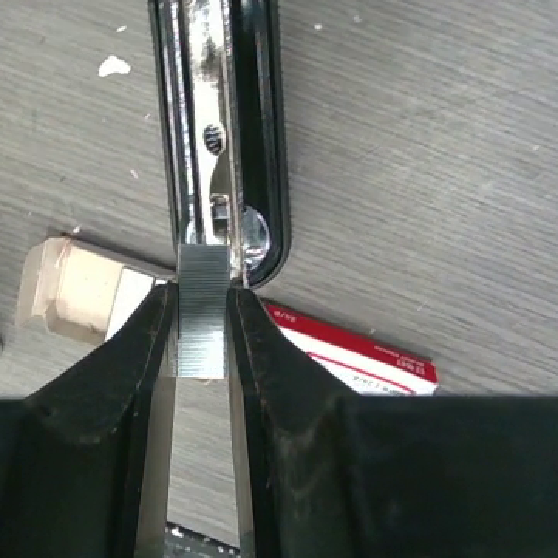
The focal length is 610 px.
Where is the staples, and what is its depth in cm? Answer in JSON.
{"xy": [201, 288], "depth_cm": 14.0}
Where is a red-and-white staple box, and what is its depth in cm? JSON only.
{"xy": [367, 360], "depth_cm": 21.7}
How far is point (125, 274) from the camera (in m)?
0.23
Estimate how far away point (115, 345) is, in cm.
10.2
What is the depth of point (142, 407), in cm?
7.5
